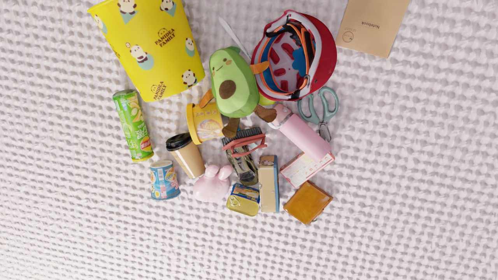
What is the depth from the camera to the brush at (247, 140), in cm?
103.4
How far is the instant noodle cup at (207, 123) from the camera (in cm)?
101.6
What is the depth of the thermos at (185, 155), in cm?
110.4
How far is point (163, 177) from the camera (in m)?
1.097
